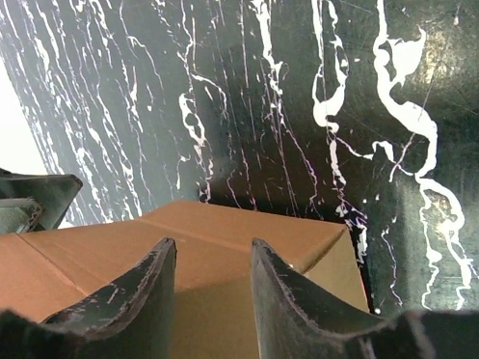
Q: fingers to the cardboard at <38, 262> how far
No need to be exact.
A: Around 114 millimeters to the cardboard at <38, 262>.
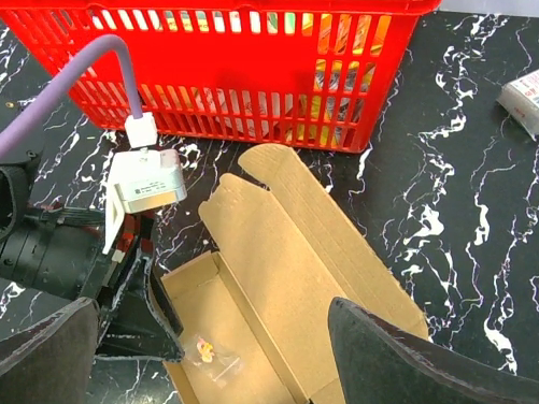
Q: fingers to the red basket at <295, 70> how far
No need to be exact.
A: Around 339 millimeters to the red basket.
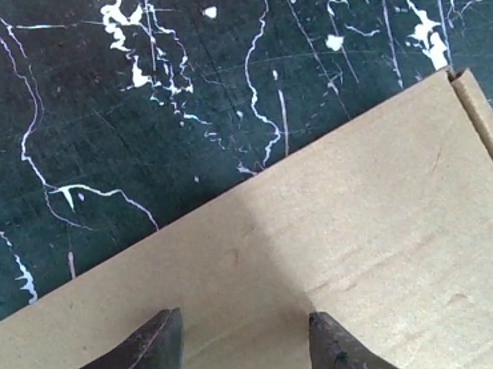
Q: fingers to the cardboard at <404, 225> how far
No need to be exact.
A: Around 55 millimeters to the cardboard.
